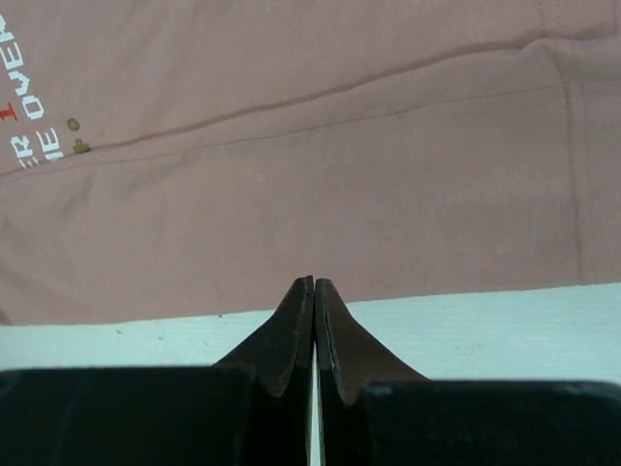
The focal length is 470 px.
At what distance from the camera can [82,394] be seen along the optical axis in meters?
0.033

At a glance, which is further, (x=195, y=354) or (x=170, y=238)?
(x=195, y=354)

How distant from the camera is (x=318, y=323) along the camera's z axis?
0.105 meters

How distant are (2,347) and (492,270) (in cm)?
35.4

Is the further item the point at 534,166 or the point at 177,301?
the point at 177,301

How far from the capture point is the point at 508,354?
252 millimetres

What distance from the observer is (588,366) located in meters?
0.243

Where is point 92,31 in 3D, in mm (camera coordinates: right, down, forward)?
(-112, -103, 240)

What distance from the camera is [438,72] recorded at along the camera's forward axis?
0.204 metres

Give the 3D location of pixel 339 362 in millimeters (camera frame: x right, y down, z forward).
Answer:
(5, 22, 81)

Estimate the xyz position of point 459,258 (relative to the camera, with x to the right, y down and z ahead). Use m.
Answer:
(0.075, 0.013, 0.237)

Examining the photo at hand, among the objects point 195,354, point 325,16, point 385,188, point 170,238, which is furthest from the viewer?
point 195,354

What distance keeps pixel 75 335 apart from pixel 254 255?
0.161 m

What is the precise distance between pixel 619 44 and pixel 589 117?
30mm

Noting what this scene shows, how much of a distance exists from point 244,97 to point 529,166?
14.0 cm

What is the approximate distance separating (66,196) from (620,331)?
1.033ft

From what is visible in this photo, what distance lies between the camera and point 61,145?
0.271 m

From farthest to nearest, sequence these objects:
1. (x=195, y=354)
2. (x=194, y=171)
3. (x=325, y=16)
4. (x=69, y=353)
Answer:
1. (x=69, y=353)
2. (x=195, y=354)
3. (x=194, y=171)
4. (x=325, y=16)

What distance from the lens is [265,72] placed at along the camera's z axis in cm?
22.6

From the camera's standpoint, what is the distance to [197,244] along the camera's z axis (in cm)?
27.3

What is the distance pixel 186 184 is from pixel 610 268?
0.718 feet

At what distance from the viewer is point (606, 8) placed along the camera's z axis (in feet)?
0.599
